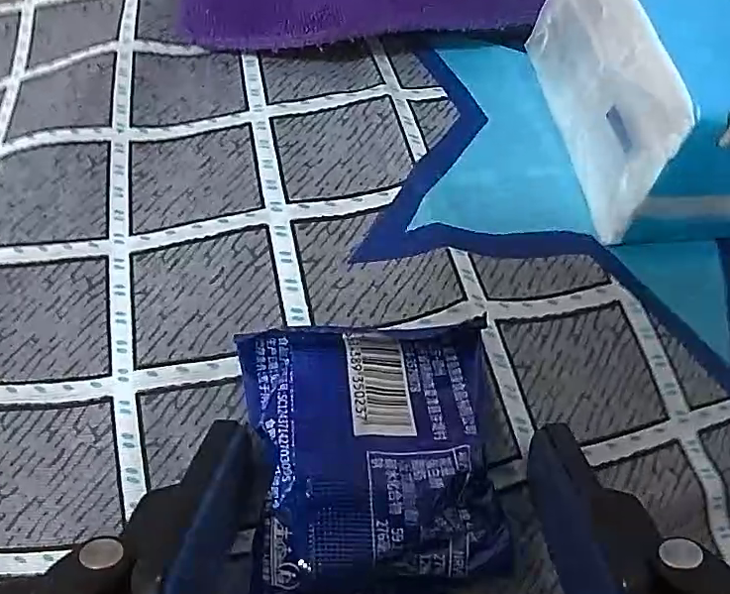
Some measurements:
Which of these is closer to the viewer: point (454,141) or point (458,466)? point (458,466)
Distance between point (119,248) and point (458,466) please 3.9 inches
Which is farther from the spot the photo was taken from, point (474,149) or point (573,342)? point (474,149)
How far back from the lens is point (50,593)? 2.5 inches
